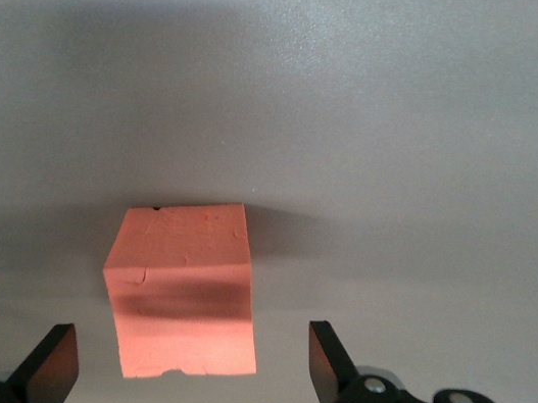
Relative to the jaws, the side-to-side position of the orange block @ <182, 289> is 5 mm to the left.
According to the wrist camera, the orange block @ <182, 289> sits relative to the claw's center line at 17 mm up.
